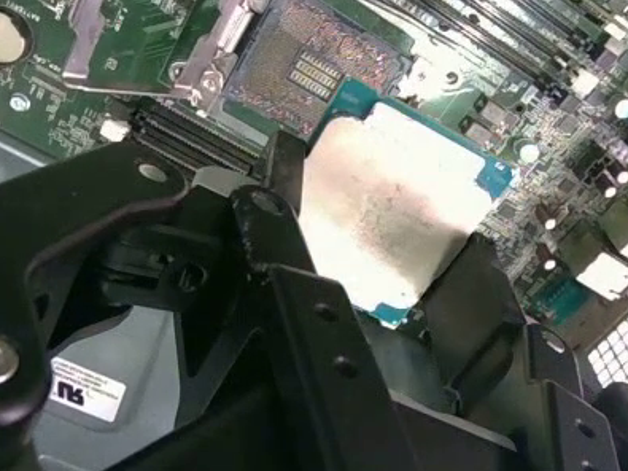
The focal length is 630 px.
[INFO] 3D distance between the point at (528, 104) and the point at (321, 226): 15 cm
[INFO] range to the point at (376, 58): 25 cm
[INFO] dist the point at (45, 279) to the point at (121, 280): 2 cm
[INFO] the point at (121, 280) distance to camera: 10 cm
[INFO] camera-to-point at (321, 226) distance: 15 cm
